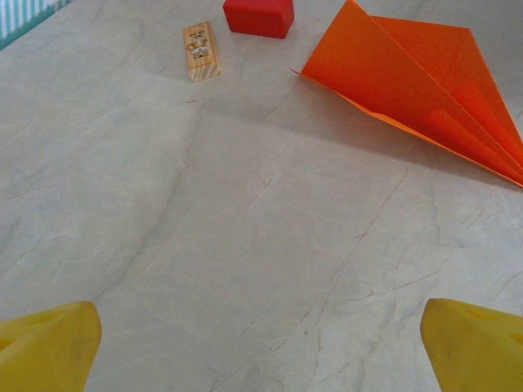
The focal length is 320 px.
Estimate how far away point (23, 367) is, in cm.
6.5
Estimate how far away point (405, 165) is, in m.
0.236
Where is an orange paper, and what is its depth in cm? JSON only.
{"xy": [418, 75], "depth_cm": 21.7}
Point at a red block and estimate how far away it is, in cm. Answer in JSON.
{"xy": [267, 18], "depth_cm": 29.2}
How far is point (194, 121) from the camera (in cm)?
28.9
